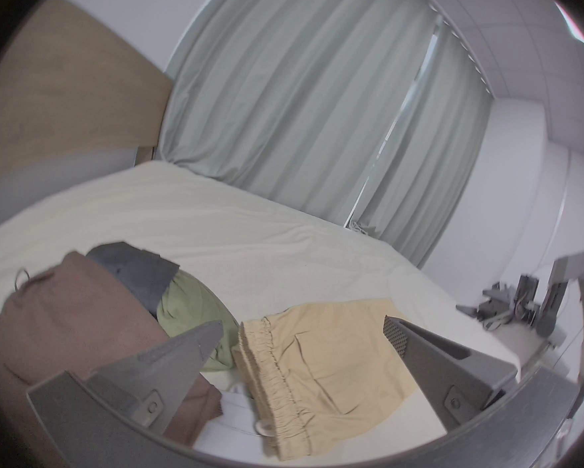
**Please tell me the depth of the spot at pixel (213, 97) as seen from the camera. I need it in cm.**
78.0 cm.

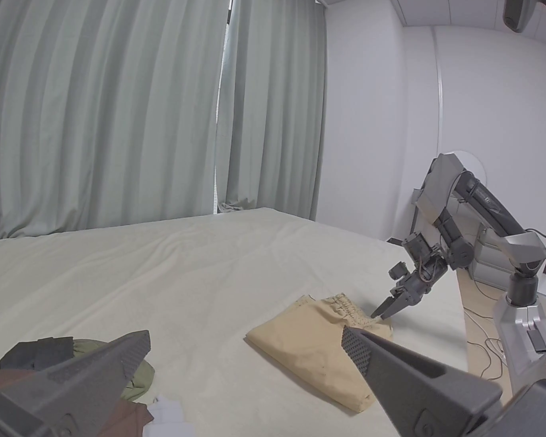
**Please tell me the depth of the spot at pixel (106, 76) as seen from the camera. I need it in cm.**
73.8 cm.

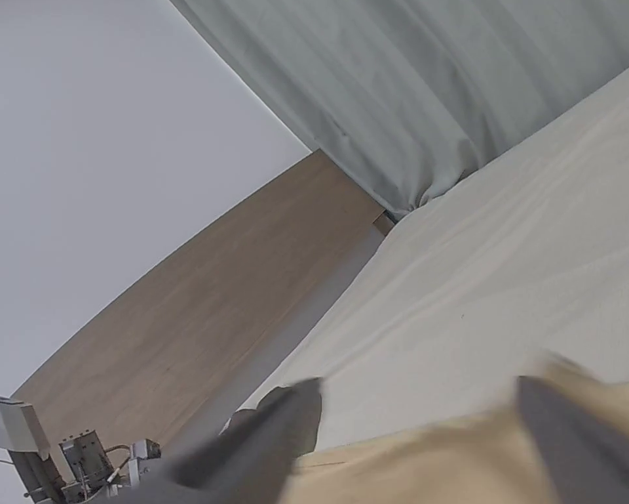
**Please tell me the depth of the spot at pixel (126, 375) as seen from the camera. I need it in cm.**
94.6 cm.

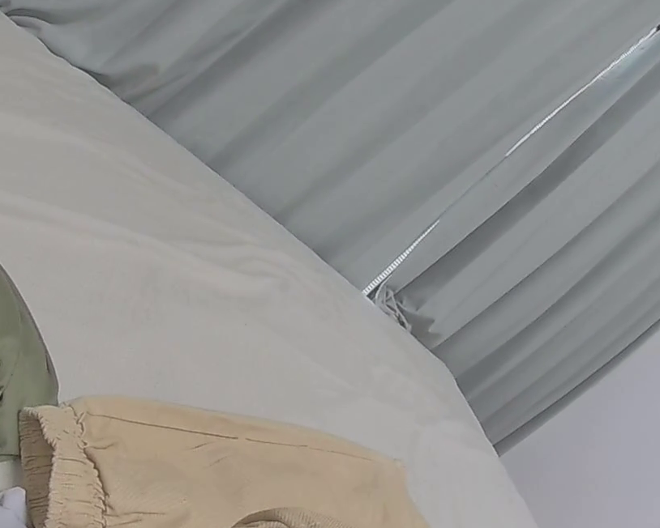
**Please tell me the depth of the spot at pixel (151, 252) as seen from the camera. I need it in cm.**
46.4 cm.

